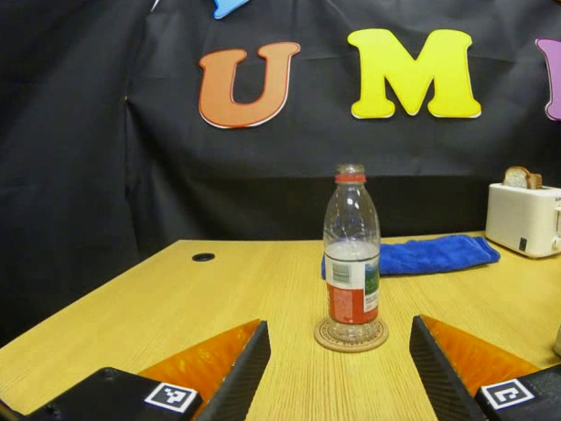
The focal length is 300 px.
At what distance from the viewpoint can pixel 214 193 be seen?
770mm

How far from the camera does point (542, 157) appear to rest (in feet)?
1.646

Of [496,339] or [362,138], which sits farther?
[362,138]

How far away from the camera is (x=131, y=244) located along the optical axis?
31.65 inches

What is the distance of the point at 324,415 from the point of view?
7.37 inches

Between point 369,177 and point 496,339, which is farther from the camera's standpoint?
point 369,177

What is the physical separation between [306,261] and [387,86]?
0.501m

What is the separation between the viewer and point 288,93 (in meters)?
0.673

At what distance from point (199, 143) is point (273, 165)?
227 millimetres

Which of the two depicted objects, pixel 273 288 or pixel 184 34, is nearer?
pixel 273 288

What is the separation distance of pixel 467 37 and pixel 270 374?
2.891 ft

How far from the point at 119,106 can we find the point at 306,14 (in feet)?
2.058

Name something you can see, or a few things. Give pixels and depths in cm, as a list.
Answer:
- coaster (350, 335): 28.6 cm
- bottle (352, 256): 25.7 cm

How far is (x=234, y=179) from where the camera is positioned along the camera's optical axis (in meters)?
0.737

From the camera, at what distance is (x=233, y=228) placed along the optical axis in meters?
0.775

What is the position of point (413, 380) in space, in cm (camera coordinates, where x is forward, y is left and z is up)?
(21.0, -11.4, -18.7)

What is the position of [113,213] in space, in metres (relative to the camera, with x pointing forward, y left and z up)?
(0.757, 0.499, -0.014)

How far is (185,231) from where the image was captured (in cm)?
82.8
